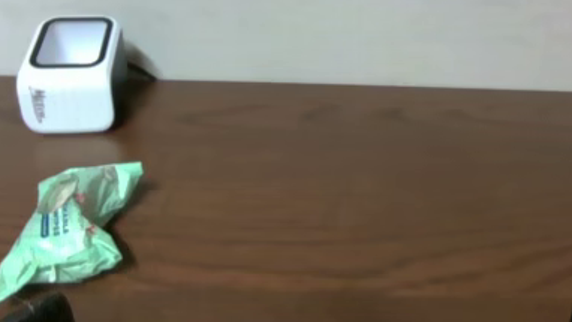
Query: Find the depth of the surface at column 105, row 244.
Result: The depth is 32.0 cm.
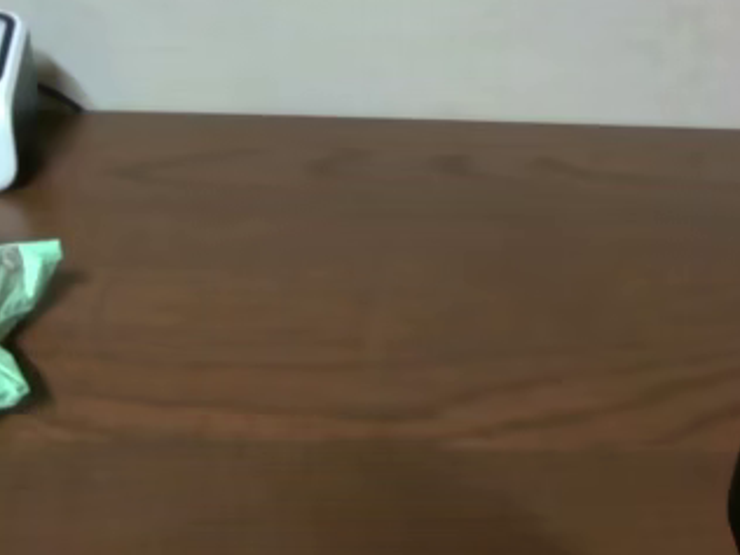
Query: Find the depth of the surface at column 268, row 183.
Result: The depth is 50.8 cm.
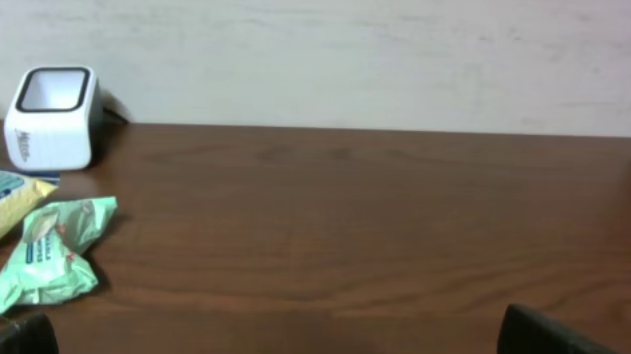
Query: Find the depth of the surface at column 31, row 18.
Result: The depth is 51.2 cm.
